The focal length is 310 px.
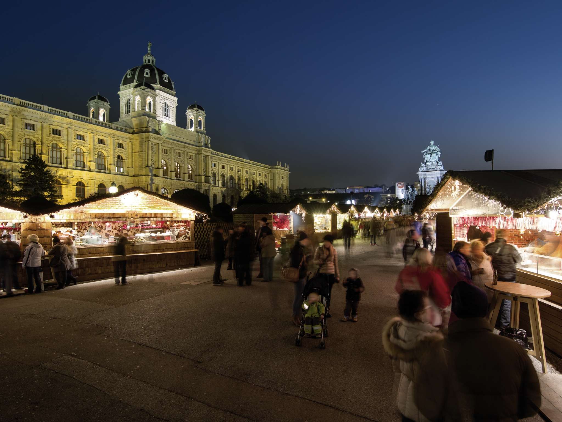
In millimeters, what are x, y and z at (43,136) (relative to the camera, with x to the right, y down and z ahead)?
(-31729, -9984, 41793)

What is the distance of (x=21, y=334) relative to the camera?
5247mm

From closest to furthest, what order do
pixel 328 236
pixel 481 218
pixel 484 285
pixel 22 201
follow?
pixel 484 285
pixel 328 236
pixel 481 218
pixel 22 201

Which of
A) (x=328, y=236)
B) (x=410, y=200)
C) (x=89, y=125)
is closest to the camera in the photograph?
(x=328, y=236)

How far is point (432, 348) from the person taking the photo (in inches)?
77.5

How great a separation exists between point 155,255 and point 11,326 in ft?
18.7

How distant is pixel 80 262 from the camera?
9.81 metres

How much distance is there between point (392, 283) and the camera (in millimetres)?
8694

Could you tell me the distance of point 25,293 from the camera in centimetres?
811

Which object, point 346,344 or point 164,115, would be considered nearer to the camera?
point 346,344

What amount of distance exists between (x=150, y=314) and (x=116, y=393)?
9.34 ft

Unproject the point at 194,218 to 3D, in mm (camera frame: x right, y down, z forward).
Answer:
(-3790, 336, 13790)

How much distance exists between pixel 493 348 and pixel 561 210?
598 cm

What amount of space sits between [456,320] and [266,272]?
7250 mm

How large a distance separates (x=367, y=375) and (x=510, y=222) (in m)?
7.81

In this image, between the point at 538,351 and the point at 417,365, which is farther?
the point at 538,351

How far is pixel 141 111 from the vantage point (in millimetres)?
57481

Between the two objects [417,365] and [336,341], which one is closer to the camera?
[417,365]

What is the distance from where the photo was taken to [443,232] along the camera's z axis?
37.2ft

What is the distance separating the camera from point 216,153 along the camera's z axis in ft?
237

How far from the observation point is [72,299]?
7427 millimetres

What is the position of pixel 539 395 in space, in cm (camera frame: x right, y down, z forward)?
(142, 101, 172)

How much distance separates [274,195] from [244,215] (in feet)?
182
